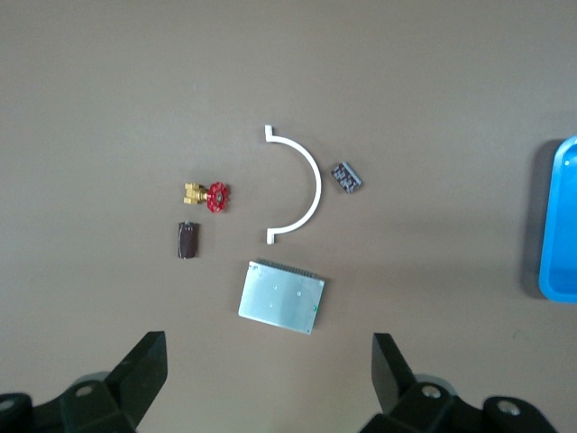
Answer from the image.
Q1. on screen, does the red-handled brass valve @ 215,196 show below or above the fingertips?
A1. above

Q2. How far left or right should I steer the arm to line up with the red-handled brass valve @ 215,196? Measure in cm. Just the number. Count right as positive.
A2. -11.6

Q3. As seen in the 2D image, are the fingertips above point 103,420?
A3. yes

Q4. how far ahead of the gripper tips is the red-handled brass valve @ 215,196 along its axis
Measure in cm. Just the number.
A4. 41.9

